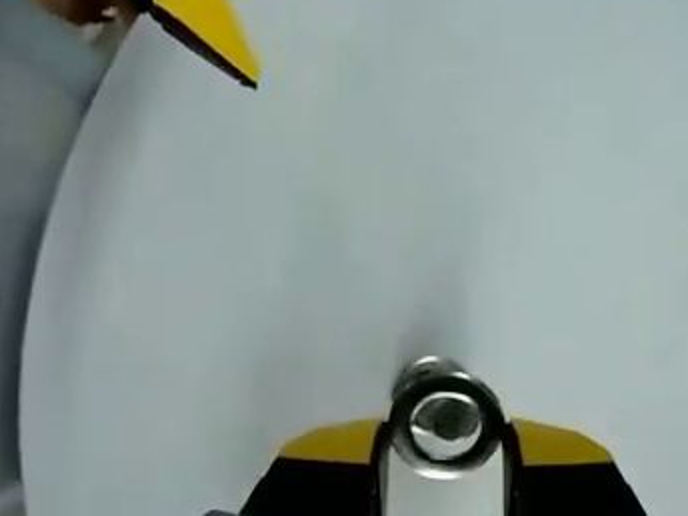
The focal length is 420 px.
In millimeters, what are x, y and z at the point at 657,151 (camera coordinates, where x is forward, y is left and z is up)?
(206, -193, 67)

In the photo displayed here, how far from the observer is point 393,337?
201mm

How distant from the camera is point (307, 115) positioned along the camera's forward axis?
22.4 cm

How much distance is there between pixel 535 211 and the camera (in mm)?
206

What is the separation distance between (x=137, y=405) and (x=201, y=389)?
0.142 ft

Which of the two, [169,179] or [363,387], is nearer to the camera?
[363,387]

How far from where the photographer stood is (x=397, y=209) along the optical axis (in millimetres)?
211

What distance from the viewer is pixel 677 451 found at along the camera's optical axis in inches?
6.87

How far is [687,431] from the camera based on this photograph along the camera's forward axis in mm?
176

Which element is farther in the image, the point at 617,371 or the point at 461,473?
the point at 617,371

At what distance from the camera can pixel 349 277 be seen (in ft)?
0.680

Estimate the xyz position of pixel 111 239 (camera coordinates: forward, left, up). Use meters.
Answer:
(0.221, 0.137, 0.009)

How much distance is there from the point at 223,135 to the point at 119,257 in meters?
0.091

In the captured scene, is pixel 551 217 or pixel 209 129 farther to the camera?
pixel 209 129

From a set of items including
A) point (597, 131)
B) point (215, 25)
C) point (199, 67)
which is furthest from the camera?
point (199, 67)

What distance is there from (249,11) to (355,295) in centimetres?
19.6

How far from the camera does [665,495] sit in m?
0.170

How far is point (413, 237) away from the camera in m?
0.208

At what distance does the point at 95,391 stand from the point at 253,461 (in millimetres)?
102

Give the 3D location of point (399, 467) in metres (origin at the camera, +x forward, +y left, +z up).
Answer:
(0.190, -0.023, -0.103)

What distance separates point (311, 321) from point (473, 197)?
0.103m

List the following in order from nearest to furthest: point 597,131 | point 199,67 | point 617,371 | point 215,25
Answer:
1. point 215,25
2. point 617,371
3. point 597,131
4. point 199,67

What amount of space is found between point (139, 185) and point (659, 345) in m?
0.312
